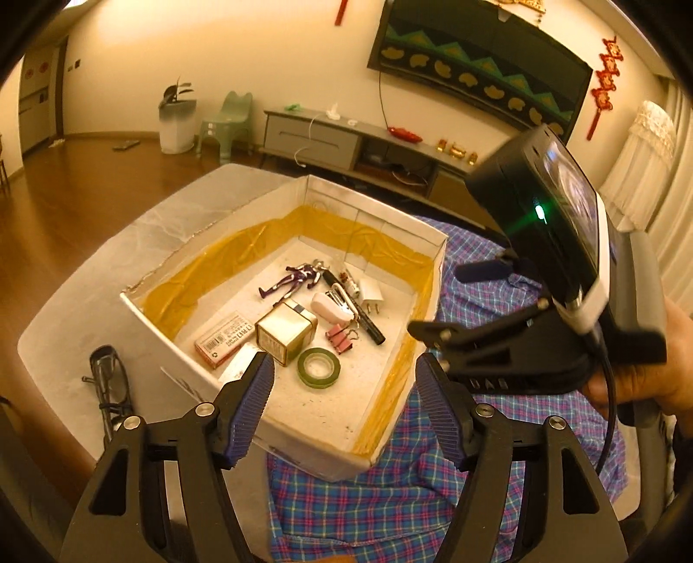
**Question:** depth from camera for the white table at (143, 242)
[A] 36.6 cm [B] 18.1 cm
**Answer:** A

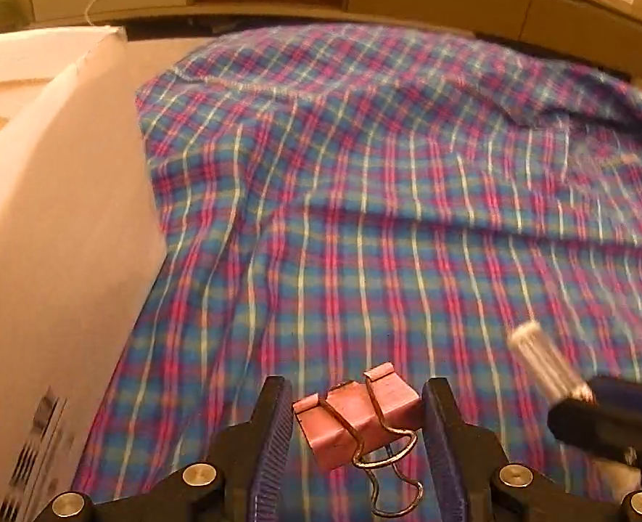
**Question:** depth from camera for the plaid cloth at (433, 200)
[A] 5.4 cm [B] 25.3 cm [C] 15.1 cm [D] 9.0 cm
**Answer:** B

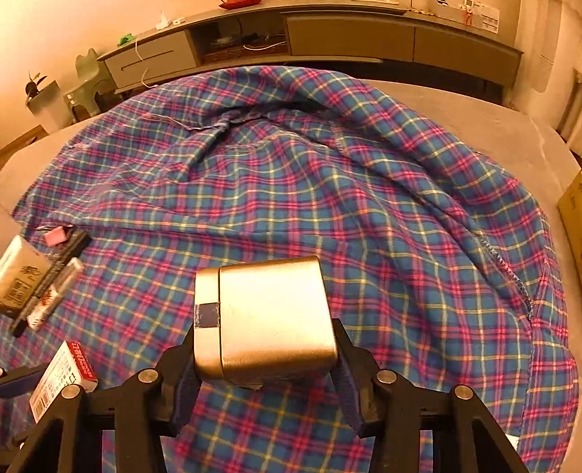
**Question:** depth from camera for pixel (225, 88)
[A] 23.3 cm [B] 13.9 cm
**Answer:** A

